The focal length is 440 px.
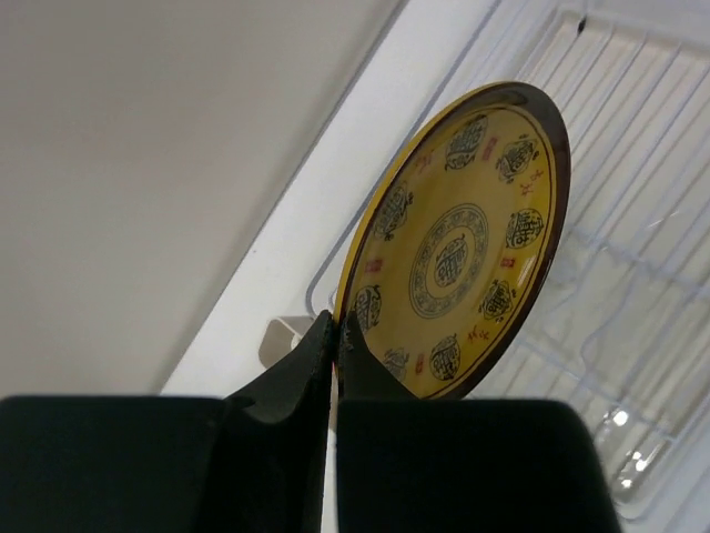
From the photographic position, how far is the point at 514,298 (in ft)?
0.745

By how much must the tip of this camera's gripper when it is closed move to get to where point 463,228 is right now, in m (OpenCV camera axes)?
(0.056, -0.036, 0.052)

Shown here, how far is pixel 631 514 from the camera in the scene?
363mm

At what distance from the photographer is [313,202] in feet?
1.854

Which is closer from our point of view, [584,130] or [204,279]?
[584,130]

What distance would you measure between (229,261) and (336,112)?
24.7 cm

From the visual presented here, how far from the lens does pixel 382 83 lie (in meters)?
0.561

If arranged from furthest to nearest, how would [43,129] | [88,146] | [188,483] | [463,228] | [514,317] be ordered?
[88,146]
[43,129]
[514,317]
[463,228]
[188,483]

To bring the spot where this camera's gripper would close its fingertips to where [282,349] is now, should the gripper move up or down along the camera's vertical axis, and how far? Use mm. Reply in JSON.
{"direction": "down", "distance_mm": 46}

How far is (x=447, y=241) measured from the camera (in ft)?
0.647

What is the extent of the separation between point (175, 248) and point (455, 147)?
0.415 m

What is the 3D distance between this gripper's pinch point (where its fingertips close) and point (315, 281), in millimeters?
391

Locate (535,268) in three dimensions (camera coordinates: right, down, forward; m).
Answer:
(0.094, -0.001, 0.226)

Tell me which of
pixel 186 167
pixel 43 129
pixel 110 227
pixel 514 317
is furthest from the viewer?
pixel 186 167

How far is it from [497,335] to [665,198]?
0.279 meters

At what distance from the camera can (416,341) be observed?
0.198 metres

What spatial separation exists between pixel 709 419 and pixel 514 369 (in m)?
0.154

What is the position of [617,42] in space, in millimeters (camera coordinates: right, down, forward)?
(261, -227, 429)

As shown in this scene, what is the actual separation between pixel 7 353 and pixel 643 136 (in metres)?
0.639

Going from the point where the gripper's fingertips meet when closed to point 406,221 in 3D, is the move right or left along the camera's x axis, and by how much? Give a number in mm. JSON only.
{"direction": "right", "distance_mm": 26}

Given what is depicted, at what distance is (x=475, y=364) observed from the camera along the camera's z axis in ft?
0.723

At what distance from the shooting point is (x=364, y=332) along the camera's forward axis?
0.560ft

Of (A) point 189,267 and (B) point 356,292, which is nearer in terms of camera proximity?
(B) point 356,292

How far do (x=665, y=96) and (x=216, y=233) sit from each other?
0.499 m

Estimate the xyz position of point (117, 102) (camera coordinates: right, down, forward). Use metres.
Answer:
(-0.206, -0.145, 0.373)

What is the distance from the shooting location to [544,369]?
15.69 inches

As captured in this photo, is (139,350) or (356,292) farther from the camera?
(139,350)
